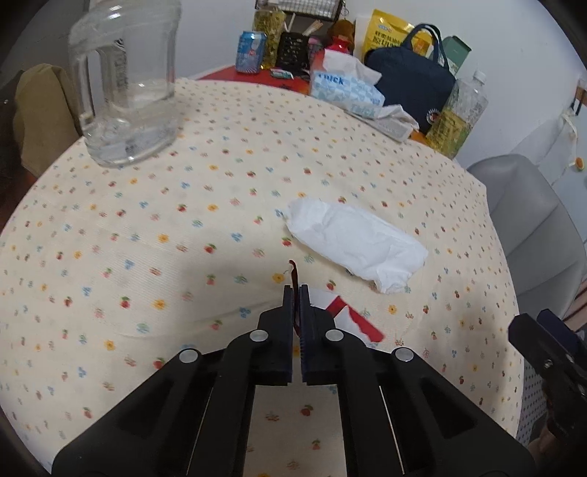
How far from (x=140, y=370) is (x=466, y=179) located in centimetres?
55.0

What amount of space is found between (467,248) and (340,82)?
345 mm

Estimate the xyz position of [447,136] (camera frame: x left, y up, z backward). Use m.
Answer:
(-0.338, 0.216, -0.374)

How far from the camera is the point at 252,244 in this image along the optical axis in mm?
162

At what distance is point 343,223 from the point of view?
6.42 inches

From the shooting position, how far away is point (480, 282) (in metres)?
0.195

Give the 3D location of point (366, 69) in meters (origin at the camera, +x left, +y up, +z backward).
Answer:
(-0.138, 0.311, -0.323)

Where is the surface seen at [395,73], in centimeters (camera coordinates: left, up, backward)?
(-22.9, 36.1, -37.3)

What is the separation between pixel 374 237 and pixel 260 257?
0.084 metres

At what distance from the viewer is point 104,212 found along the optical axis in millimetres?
144

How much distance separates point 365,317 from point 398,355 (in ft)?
0.276

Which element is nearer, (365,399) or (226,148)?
(365,399)

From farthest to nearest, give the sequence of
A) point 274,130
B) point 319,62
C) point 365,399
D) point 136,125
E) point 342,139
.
point 319,62
point 342,139
point 274,130
point 136,125
point 365,399

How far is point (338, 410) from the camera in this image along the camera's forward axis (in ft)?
0.340

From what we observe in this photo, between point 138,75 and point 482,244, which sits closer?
point 138,75

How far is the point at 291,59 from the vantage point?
52.4cm

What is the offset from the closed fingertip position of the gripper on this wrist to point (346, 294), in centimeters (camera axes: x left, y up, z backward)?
(-3.8, -0.8, -2.3)

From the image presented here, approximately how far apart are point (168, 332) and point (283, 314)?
0.249 ft

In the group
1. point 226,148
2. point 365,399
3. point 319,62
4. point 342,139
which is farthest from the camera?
point 319,62

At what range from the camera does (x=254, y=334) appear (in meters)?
0.077

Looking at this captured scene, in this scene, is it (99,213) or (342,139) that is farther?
(342,139)

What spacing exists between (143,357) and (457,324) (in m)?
0.247

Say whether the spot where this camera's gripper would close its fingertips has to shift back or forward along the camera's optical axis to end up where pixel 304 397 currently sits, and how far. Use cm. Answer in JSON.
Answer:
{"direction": "back", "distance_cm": 2.4}

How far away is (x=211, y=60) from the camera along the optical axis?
67.0 cm

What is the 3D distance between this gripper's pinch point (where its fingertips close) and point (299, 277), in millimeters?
25

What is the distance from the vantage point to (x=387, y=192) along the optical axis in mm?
243

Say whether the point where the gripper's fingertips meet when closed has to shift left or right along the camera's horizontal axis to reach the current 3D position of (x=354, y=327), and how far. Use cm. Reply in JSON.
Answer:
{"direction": "right", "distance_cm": 4.0}
